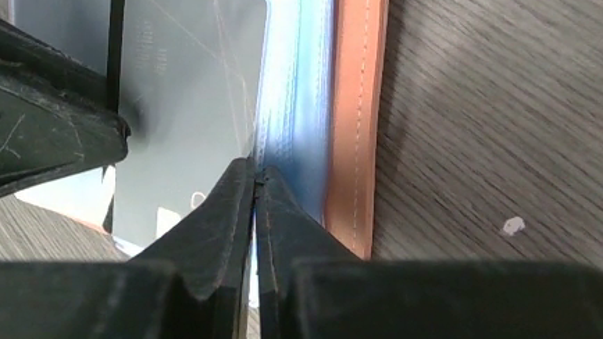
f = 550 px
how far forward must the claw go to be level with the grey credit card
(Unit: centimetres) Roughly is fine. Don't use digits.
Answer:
Three centimetres
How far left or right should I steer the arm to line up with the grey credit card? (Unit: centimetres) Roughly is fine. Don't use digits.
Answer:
Left by two centimetres
